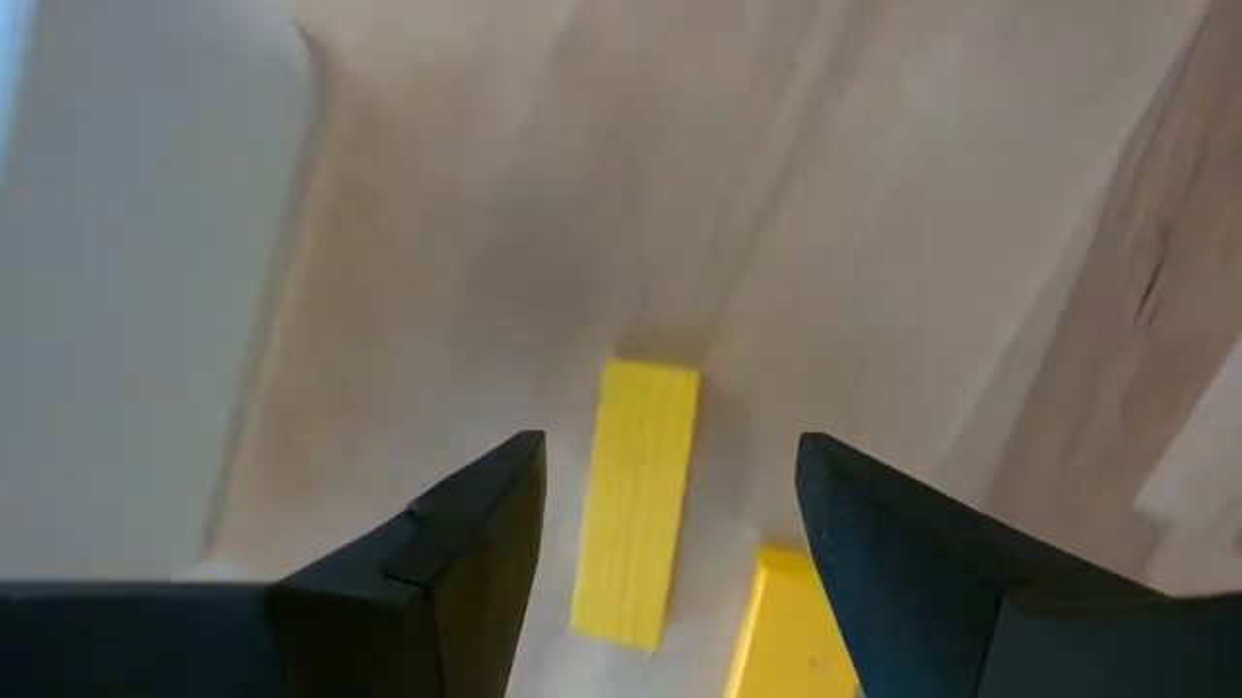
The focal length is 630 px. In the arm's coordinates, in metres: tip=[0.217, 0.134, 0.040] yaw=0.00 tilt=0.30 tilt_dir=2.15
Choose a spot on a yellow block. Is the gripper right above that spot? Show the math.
Yellow block: at (649, 390)
Where the gripper would land: (698, 414)
Gap right in the image ≈ -0.012 m
Gap up in the image ≈ 0.005 m
Image right, in the arm's axes = (cos(yaw), sin(yaw)) = (cos(0.00), sin(0.00)) = (1.000, 0.000)
Image up, in the arm's axes = (-sin(yaw), cos(yaw)) = (0.000, 1.000)
Move = gap right * image right + gap up * image up = -0.012 * (1.000, 0.000) + 0.005 * (0.000, 1.000) = (-0.012, 0.005) m
New position = tip + move = (0.217, 0.134) + (-0.012, 0.005) = (0.205, 0.139) m
Distance to move = sqrt((-0.012)^2 + 0.005^2) = 0.013 m
Lined up (within 0.02 m)? 0.013 < 0.02, so yes
